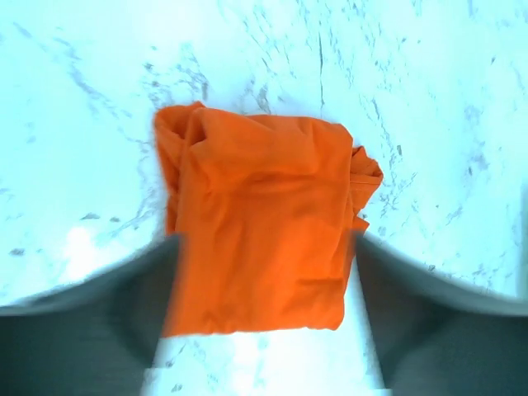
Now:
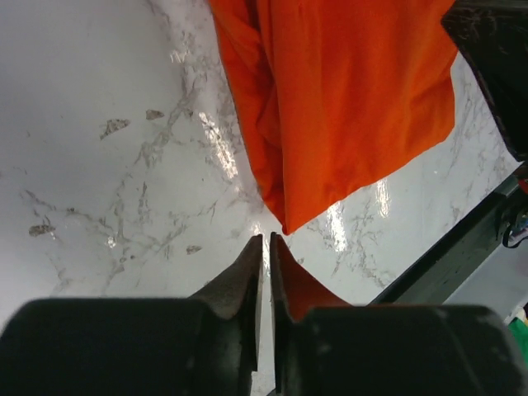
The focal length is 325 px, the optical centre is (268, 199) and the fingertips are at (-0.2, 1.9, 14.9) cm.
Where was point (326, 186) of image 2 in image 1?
[207, 313]
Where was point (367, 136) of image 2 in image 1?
[247, 287]
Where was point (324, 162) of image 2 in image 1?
[209, 293]
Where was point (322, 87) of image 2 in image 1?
[216, 238]
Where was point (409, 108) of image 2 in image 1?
[294, 284]
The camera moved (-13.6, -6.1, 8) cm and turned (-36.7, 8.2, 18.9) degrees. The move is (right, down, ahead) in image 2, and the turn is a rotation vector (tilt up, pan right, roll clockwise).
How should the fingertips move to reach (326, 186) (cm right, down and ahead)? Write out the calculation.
Match in image 1: (207, 313)
Lens distortion: small
With the camera's turn undone = (207, 313) rotated by (36.7, -8.2, -18.9) degrees = (165, 123)
Shift in x = 165 - 326 = -161 px
Pixels from centre = 165 - 268 = -103 px
Depth = (focal length * move right - pixels from centre * move ahead) / shift = (325 * (-13.6) - (-103) * 8) / (-161) = (-4420 - (-824)) / (-161) = -3596 / (-161) = 22.3 cm
Right of the camera = (x - centre x) * depth / focal length = (326 - 268) * 22.3 / 325 = 4.0 cm
Down from the camera = (y - centre y) * depth / focal length = (186 - 199) * 22.3 / 325 = -0.9 cm
From the fingertips = (right, down, depth) - fingertips = (4.0, -0.9, 22.3) - (-0.2, 1.9, 14.9) = (4.2, -2.8, 7.4) cm
Would the fingertips close on that exact spot? no
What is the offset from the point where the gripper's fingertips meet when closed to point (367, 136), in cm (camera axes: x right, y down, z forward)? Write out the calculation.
Match in image 1: (247, 287)
Lens distortion: small
With the camera's turn undone = (247, 287) rotated by (36.7, -8.2, -18.9) degrees = (192, 85)
Shift in x = 192 - 367 = -175 px
Pixels from centre = 192 - 268 = -76 px
Depth = (focal length * move right - pixels from centre * move ahead) / shift = (325 * (-13.6) - (-76) * 8) / (-175) = (-4420 - (-608)) / (-175) = -3812 / (-175) = 21.8 cm
Right of the camera = (x - centre x) * depth / focal length = (367 - 268) * 21.8 / 325 = 6.6 cm
Down from the camera = (y - centre y) * depth / focal length = (136 - 199) * 21.8 / 325 = -4.2 cm
From the fingertips = (right, down, depth) - fingertips = (6.6, -4.2, 21.8) - (-0.2, 1.9, 14.9) = (6.8, -6.1, 6.9) cm
Would the fingertips close on that exact spot? no
